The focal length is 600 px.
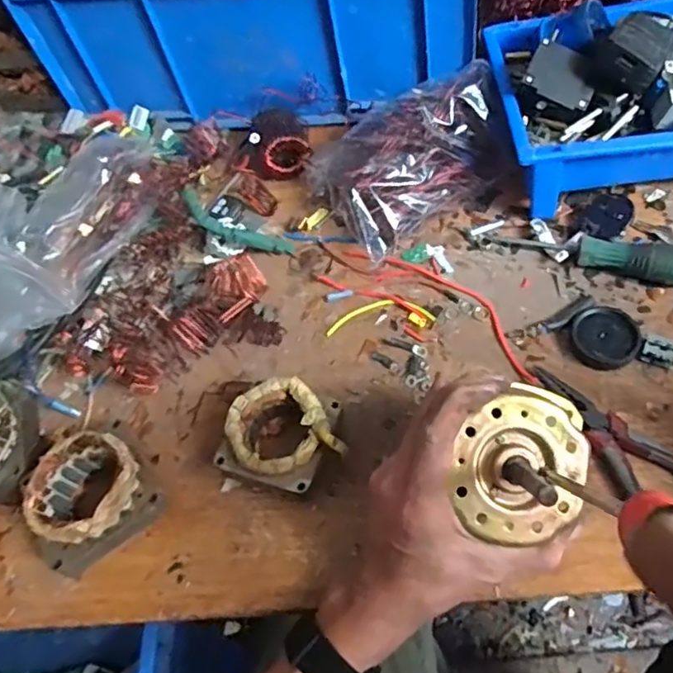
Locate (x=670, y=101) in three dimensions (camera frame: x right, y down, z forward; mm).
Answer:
(283, -200, 469)

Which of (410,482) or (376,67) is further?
(376,67)

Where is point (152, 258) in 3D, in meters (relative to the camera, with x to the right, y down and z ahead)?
(-0.176, -0.078, 0.598)

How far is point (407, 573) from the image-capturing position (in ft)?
1.17

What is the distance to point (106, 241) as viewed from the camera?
1.914 feet

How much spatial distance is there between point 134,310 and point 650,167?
0.47 m

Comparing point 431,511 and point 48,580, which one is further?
point 48,580

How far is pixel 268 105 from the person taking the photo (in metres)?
0.63

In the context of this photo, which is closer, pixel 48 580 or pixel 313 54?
pixel 48 580

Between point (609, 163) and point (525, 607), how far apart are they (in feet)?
2.76

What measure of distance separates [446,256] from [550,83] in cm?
18.1

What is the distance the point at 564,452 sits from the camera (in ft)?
1.12

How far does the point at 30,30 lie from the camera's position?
62.4 cm

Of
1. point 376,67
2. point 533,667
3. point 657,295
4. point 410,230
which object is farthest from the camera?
point 533,667

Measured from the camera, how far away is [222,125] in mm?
641

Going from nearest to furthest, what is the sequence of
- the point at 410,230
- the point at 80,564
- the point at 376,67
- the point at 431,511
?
1. the point at 431,511
2. the point at 80,564
3. the point at 410,230
4. the point at 376,67

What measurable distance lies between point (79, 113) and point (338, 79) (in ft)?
1.00

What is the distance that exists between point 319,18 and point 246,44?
3.16 inches

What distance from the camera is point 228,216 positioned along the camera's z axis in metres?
0.60

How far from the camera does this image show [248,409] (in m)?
0.45

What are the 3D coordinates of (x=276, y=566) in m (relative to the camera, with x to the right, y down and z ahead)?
(-0.040, 0.159, 0.437)

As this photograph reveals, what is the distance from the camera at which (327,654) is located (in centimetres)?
37.0

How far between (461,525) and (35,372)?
39.8 centimetres
